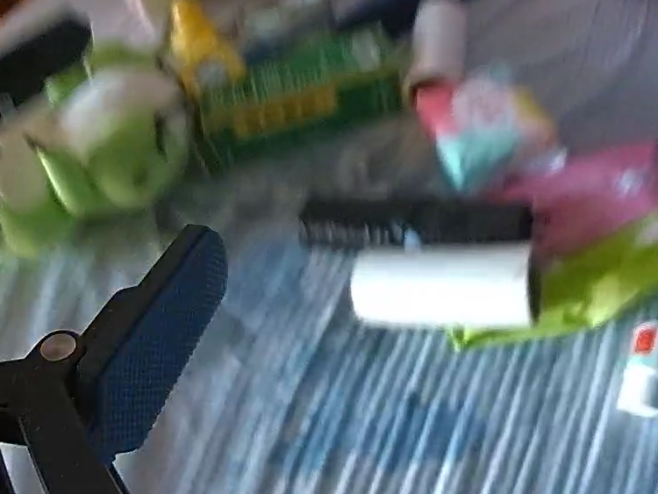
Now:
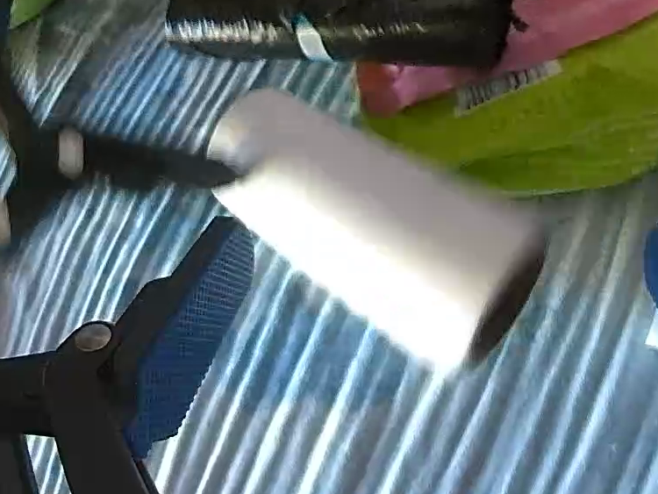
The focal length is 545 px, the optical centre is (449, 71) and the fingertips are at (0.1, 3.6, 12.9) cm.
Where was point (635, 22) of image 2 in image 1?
[603, 237]
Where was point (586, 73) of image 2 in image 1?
[576, 269]
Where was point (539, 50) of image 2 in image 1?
[549, 254]
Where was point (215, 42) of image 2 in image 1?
[341, 240]
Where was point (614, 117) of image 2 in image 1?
[592, 294]
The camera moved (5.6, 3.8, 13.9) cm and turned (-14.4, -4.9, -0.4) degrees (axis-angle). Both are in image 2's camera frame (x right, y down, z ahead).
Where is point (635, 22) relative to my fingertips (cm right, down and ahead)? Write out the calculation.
Same point in image 1: (603, 237)
Lens distortion: too large to triangulate
Depth ≈ 17.8 cm
Right of the camera ≈ 6.4 cm
Down from the camera ≈ -1.7 cm
From the fingertips = (right, down, depth) − fingertips = (6.4, -1.7, 17.8) − (0.1, 3.6, 12.9) = (6.3, -5.3, 4.9) cm
Between the fingers? no
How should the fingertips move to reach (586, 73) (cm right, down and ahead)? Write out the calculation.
Same point in image 1: (576, 269)
Lens distortion: too large to triangulate
Depth ≈ 17.4 cm
Right of the camera = (x − centre x) × depth ÷ focal length = (586 − 449) × 17.4 ÷ 545 = 4.4 cm
Down from the camera = (y − centre y) × depth ÷ focal length = (73 − 71) × 17.4 ÷ 545 = 0.1 cm
From the fingertips = (right, down, depth) − fingertips = (4.4, 0.1, 17.4) − (0.1, 3.6, 12.9) = (4.3, -3.5, 4.5) cm
Between the fingers? no
